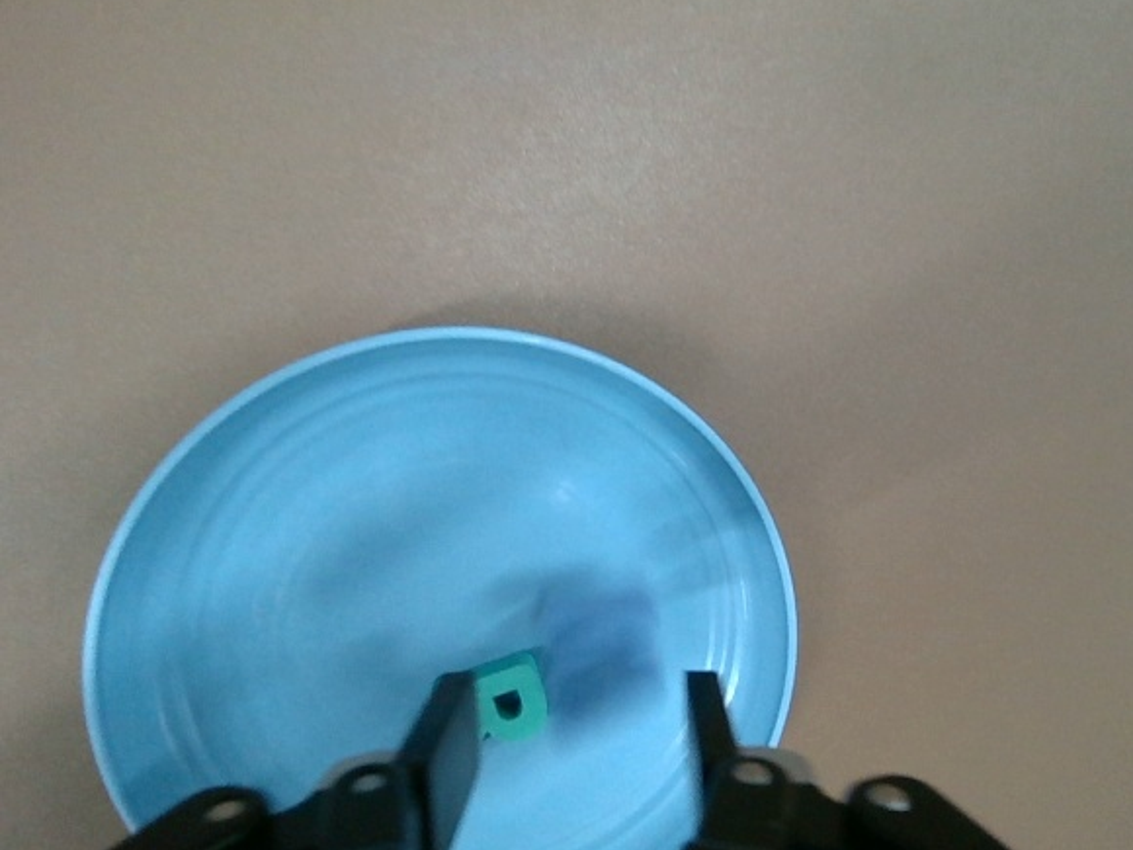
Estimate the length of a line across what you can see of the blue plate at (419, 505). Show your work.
Actual size ≈ 19.3 cm
Edges: (116, 533), (792, 679)
Size in pixels = √((792 − 116)² + (679 − 533)²) = 692 px
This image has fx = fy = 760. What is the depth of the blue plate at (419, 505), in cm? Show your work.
Depth = focal length × actual size ÷ size in pixels = 760 × 19.3 ÷ 692 = 21.2 cm
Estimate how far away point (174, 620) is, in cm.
21.2
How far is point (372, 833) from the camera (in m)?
0.100
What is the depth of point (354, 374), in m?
0.206
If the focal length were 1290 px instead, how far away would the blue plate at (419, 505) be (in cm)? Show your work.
Depth = focal length × actual size ÷ size in pixels = 1290 × 19.3 ÷ 692 = 36.0 cm
